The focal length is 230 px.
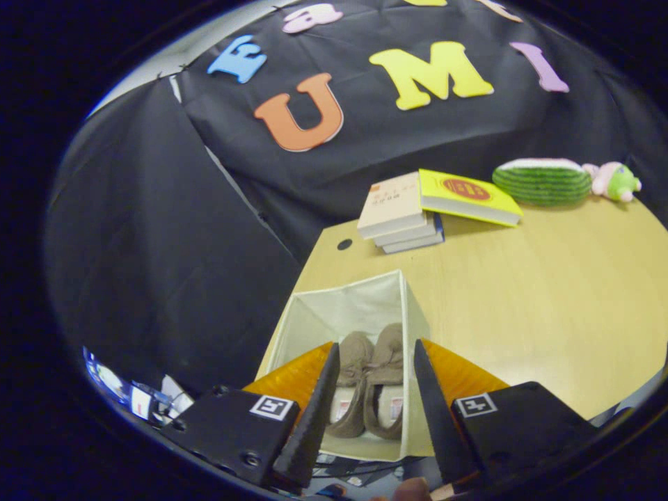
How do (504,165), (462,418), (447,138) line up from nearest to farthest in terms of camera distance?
1. (462,418)
2. (504,165)
3. (447,138)

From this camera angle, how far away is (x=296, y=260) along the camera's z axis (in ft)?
3.89

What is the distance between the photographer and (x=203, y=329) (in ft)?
2.50

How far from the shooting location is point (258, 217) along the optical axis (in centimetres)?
104.7

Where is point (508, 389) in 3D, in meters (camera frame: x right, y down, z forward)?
(0.069, 0.067, 0.056)

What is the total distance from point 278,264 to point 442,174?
84.2cm

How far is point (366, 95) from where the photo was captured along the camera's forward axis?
1.924 feet

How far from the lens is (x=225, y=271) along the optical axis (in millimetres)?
881

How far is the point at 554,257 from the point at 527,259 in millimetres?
65

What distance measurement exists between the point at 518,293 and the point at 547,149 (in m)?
0.70

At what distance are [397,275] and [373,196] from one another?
1.399 ft

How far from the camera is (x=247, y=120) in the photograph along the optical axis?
742mm

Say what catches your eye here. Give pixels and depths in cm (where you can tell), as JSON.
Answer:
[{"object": "yellow book", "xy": [469, 195], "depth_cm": 45.4}, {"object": "small pink-green toy", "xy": [615, 181]}, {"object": "green striped plush", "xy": [542, 182], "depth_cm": 35.7}, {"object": "open cream fabric storage box", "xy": [347, 306], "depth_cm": 35.2}]

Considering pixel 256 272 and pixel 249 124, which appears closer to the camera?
pixel 249 124

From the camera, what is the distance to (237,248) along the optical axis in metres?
0.94

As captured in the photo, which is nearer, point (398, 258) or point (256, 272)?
point (398, 258)

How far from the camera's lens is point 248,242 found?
98.7cm

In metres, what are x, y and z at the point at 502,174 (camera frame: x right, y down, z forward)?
(0.438, -0.248, 0.461)
